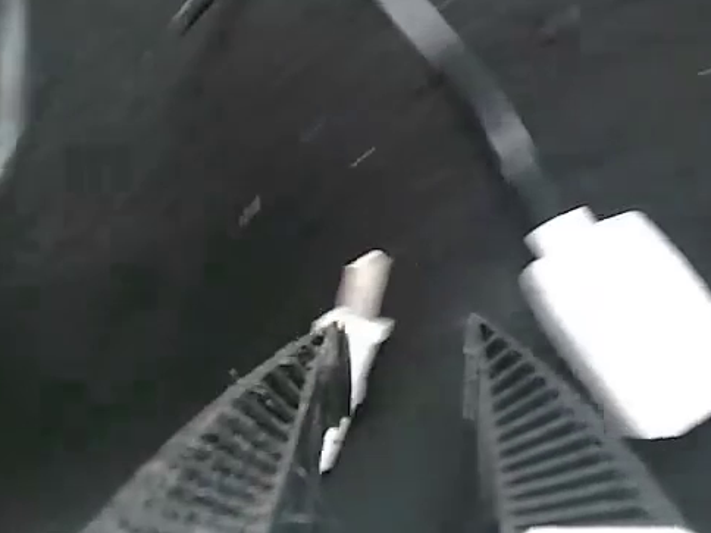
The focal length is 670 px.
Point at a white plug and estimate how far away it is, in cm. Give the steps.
Pixel: (623, 306)
Endpoints: (556, 217), (707, 418)
Size in pixels = √((707 - 556)² + (418 - 217)²) = 251 px
Real size ≈ 5.7 cm
Distance = focal length · real size / size in pixels = 670 · 5.7 / 251 = 15.2 cm
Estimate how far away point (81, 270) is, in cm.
17.2
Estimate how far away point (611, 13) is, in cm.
19.4
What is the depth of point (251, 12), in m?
0.191
